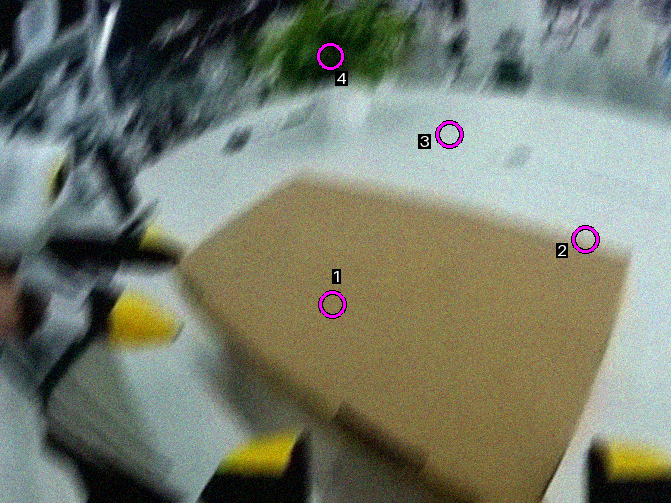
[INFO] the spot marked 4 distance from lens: 67.1 cm
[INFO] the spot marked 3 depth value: 63.6 cm
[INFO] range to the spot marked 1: 17.5 cm
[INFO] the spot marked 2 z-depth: 29.2 cm
